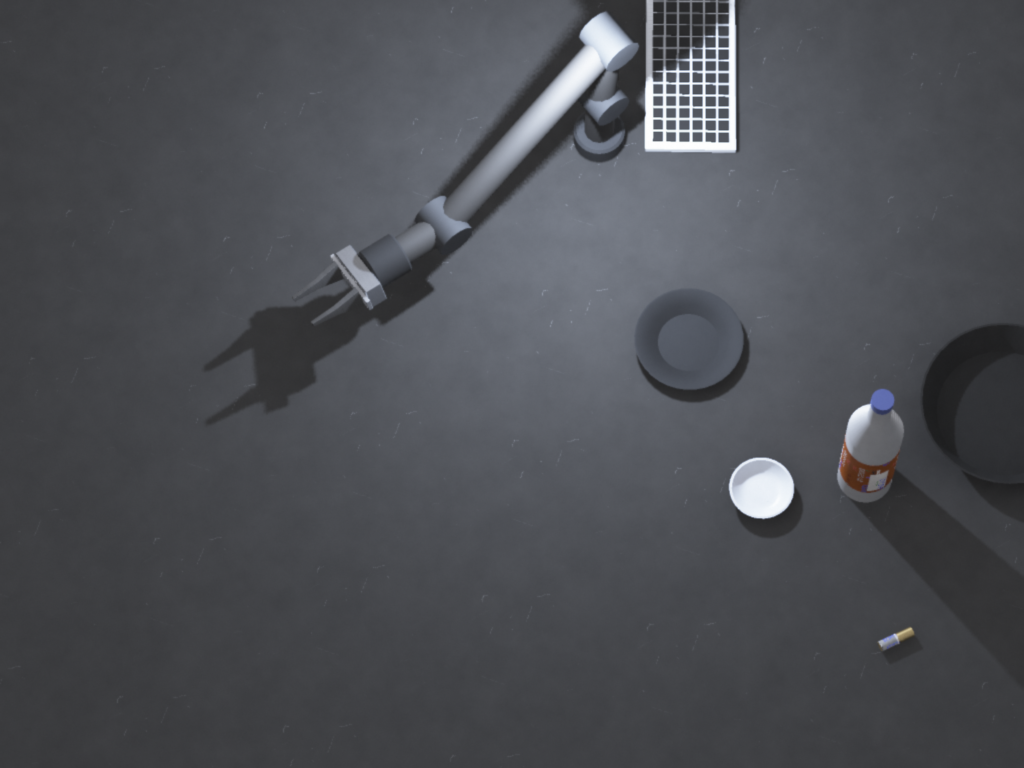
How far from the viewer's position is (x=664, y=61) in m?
5.364

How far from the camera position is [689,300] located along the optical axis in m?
5.230

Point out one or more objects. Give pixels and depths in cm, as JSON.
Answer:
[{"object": "bottle", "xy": [871, 449], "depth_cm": 494.9}, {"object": "bowl", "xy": [761, 488], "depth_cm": 513.5}]

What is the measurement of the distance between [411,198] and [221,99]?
320 millimetres

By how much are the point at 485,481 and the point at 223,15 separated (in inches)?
32.44

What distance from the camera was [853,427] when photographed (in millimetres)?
4956

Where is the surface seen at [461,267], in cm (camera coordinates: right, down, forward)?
(-7.2, -16.6, 526.5)

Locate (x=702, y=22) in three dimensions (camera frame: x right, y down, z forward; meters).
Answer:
(0.278, -0.528, 5.383)

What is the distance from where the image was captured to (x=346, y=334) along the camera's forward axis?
5.229 metres

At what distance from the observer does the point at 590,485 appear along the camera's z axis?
514.4 cm

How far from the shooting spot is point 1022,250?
526.6 centimetres

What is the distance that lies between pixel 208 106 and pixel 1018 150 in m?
1.175

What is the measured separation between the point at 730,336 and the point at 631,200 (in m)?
0.256

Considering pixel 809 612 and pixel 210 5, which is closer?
pixel 809 612

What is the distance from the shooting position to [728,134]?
5.318 meters

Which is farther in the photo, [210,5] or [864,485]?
[210,5]

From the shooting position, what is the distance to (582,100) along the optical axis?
519.0 cm
